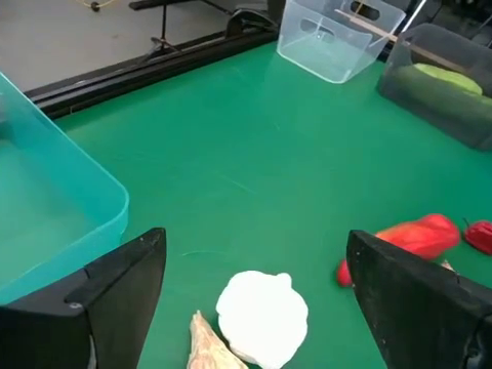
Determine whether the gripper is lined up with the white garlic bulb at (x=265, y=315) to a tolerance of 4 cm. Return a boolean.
false
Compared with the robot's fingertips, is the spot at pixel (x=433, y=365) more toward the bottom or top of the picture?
bottom
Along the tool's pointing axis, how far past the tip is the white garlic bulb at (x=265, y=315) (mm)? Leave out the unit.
62
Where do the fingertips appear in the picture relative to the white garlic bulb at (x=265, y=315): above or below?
above
